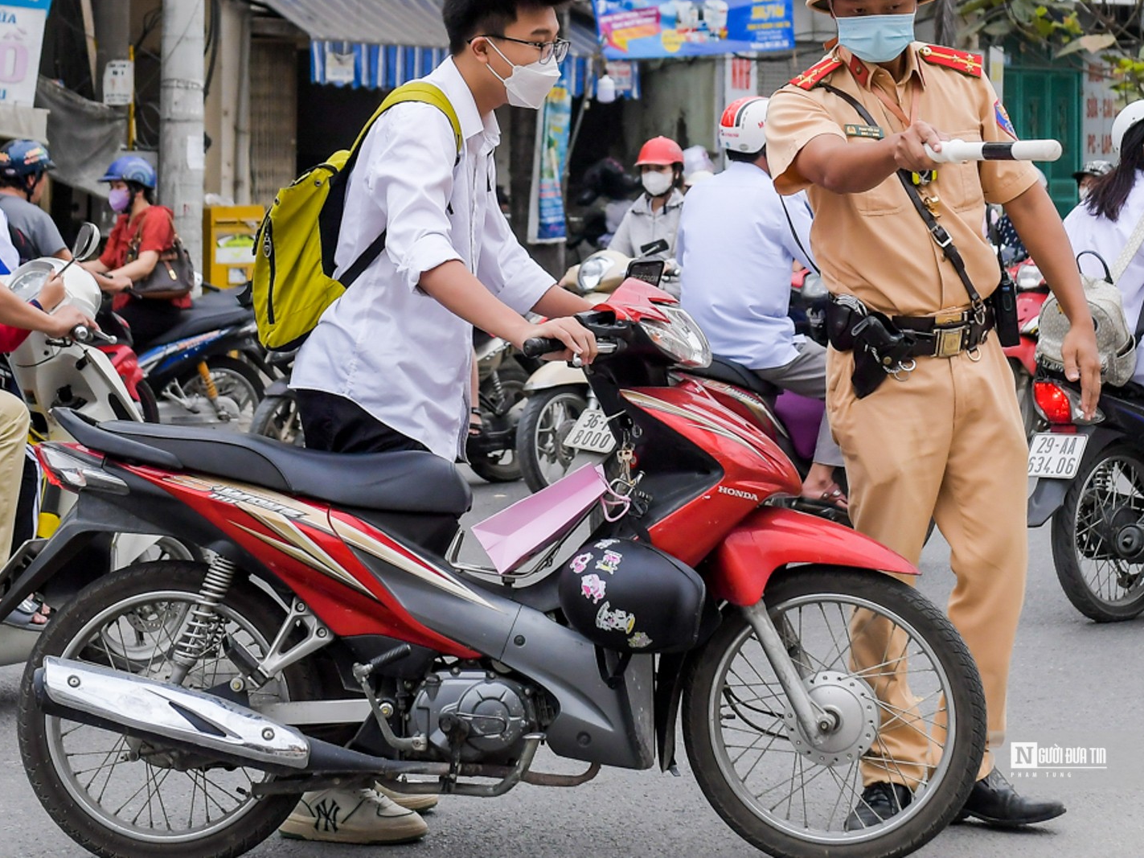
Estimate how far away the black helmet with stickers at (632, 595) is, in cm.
371.3
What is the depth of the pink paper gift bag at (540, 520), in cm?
395.3
